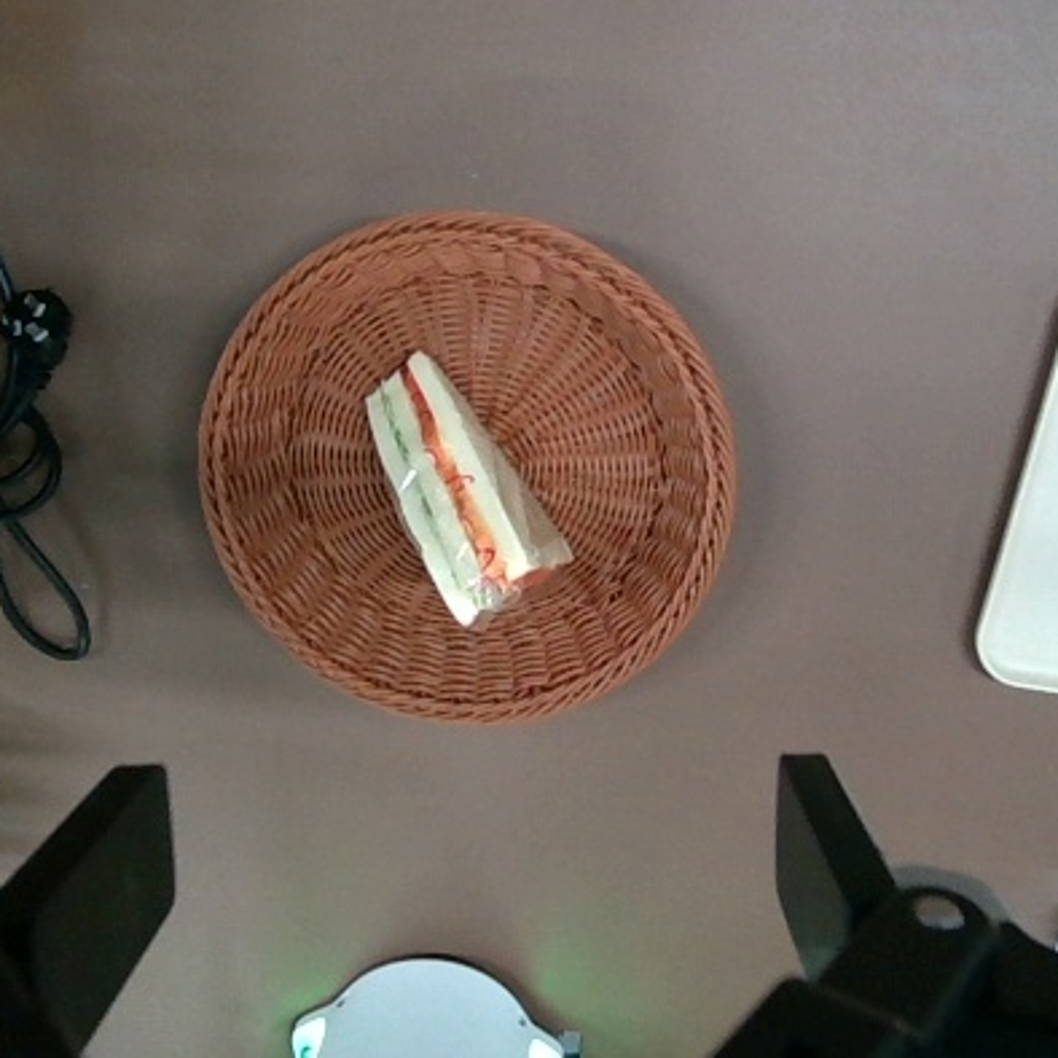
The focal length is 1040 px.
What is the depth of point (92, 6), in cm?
56.1
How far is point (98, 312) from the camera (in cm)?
60.4
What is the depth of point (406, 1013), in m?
0.681
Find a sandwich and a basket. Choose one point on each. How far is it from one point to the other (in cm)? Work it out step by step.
Sandwich: pixel (487, 541), depth ≈ 51.6 cm
Basket: pixel (589, 379), depth ≈ 59.9 cm
Gap in the image plane ≈ 9.7 cm
Depth gap = 59.9 − 51.6 = 8.3 cm
Total distance = √(gap in the image plane² + depth gap²) = √(9.7² + 8.3²) = 12.8 cm
